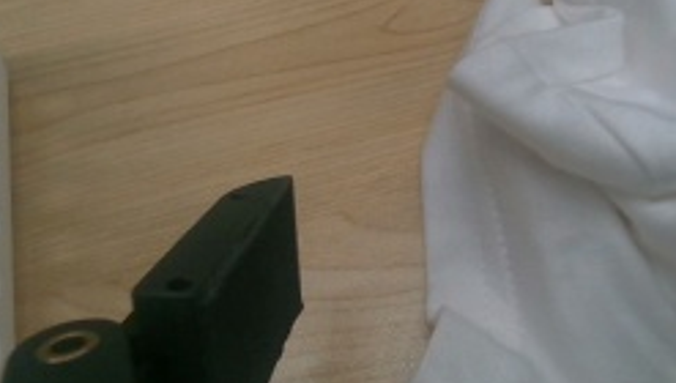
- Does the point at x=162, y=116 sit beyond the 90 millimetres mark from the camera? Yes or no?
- Yes.
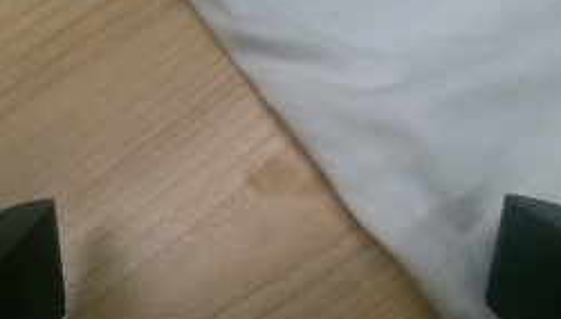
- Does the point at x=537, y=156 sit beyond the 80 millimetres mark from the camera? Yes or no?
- Yes.
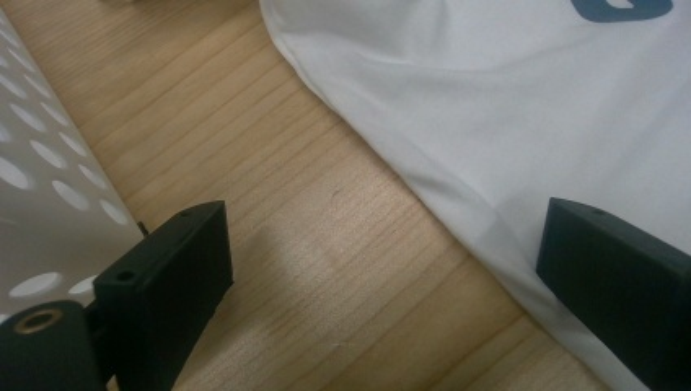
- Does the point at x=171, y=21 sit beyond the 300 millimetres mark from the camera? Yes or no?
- No.
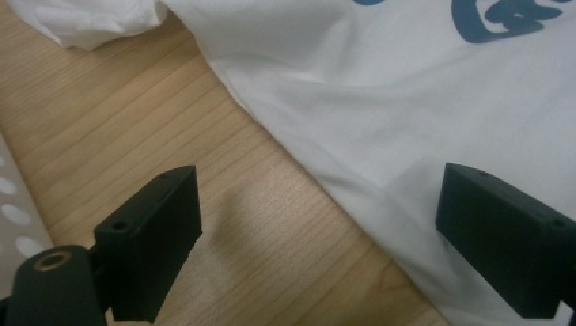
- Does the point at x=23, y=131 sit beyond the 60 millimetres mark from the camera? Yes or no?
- Yes.
